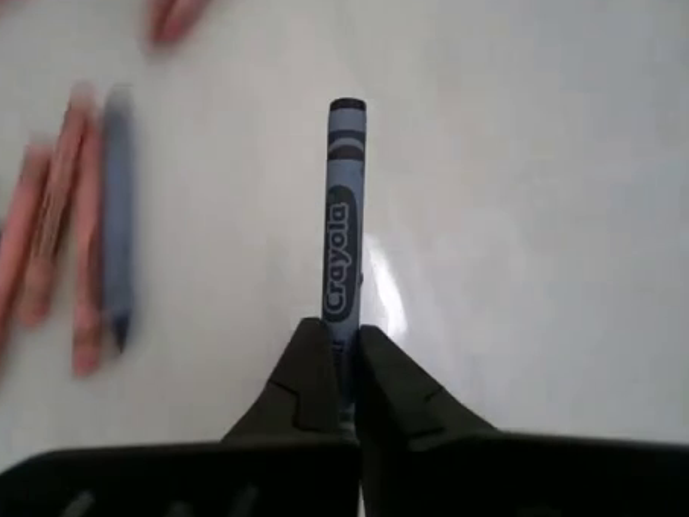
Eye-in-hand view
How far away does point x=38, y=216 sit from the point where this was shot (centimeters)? Looks like 16.9 centimeters.
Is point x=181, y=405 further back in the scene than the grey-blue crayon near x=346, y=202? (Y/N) Y.
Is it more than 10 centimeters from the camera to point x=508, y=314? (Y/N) Y.
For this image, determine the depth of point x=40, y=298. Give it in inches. It's roughly 6.4 inches from the lens.
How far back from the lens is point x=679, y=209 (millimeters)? Close to 223 millimeters.
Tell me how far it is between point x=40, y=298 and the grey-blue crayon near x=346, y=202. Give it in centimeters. Approximately 12.8 centimeters.
